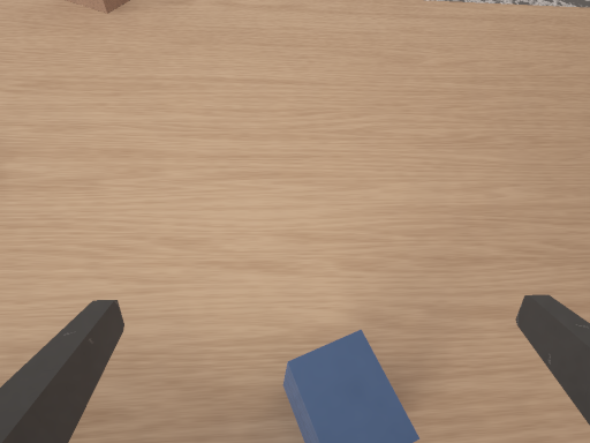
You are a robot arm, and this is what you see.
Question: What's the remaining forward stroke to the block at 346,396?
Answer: Approximately 1.9 cm.

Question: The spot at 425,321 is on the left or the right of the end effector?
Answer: Right.

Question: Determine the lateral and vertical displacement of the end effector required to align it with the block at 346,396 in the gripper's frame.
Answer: 1.3 cm to the right / 5.9 cm down.

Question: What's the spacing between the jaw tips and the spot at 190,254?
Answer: Approximately 15.0 cm.

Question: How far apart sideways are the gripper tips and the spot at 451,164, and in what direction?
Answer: 12.5 cm to the right.

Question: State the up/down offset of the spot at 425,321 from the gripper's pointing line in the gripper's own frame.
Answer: 8.4 cm down.

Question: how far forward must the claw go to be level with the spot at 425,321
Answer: Approximately 8.5 cm.

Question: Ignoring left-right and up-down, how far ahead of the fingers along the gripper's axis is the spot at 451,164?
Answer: Approximately 20.0 cm.

